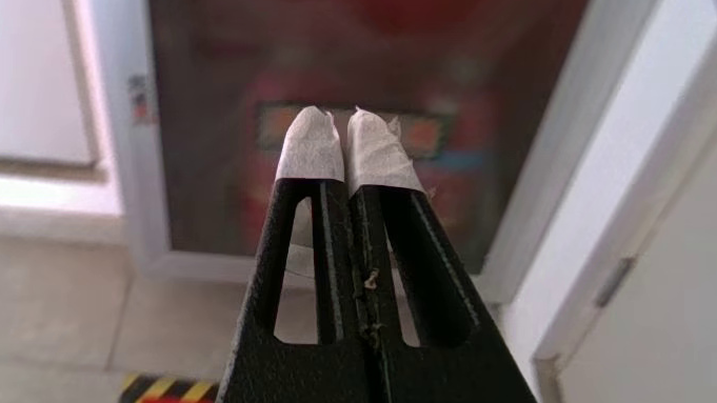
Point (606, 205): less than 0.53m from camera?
no
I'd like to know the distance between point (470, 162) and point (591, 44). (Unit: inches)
~9.7in
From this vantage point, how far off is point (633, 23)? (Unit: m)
~0.854m
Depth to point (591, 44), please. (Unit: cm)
~88.1cm
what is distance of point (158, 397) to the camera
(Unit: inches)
~48.4in
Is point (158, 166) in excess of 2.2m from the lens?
no
